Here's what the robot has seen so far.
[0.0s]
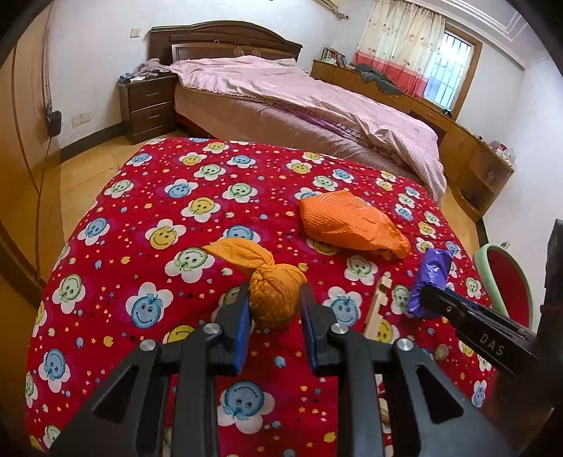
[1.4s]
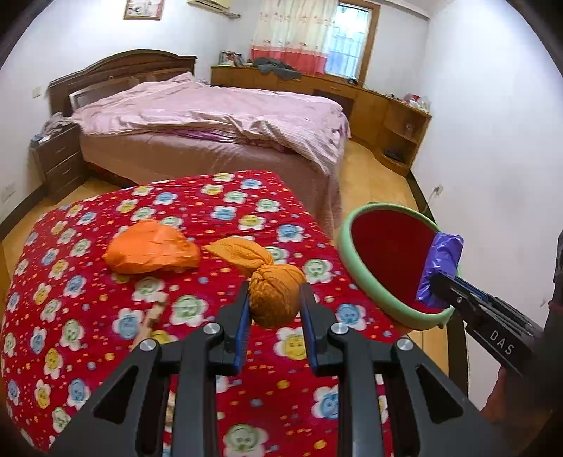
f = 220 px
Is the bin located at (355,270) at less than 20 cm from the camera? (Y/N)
N.
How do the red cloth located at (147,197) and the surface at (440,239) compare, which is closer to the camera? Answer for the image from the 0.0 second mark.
red cloth located at (147,197)
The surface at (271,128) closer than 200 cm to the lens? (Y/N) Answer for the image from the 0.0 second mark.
Y.
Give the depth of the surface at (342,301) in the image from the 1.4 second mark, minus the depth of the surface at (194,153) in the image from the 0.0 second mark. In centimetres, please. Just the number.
-5.8
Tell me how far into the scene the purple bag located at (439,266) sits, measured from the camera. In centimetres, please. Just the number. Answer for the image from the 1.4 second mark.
15.3
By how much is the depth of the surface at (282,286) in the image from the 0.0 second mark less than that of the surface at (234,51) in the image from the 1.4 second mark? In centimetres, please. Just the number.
253.2
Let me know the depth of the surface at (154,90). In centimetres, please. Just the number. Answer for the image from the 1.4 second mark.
152.5
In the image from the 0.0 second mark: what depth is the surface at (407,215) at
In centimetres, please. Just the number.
29.9
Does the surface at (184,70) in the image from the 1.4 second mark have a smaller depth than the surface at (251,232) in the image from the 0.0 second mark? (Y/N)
N.
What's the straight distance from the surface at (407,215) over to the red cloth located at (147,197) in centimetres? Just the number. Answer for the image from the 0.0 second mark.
36.5
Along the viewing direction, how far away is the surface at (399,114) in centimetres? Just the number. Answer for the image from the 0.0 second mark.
157.0
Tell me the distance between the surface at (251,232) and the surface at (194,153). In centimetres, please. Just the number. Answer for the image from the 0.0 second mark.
17.7
